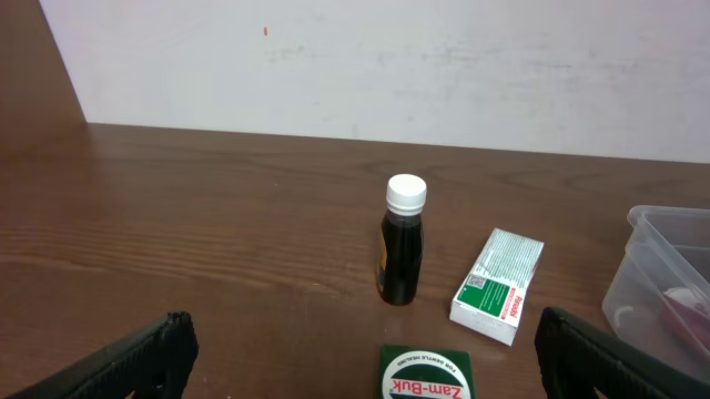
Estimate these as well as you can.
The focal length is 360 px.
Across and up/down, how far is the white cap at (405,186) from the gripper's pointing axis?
36 mm right, 36 mm down
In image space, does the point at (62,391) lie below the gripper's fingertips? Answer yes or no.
Yes
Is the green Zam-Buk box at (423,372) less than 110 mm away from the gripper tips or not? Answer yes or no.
No
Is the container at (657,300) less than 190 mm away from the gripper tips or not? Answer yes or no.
No
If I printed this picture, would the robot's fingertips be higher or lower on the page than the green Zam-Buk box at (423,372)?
Higher
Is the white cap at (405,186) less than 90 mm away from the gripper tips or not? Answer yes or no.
No
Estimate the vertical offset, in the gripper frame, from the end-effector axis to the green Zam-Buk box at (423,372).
133 mm down
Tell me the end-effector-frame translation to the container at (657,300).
210 mm right, 101 mm down, 123 mm forward
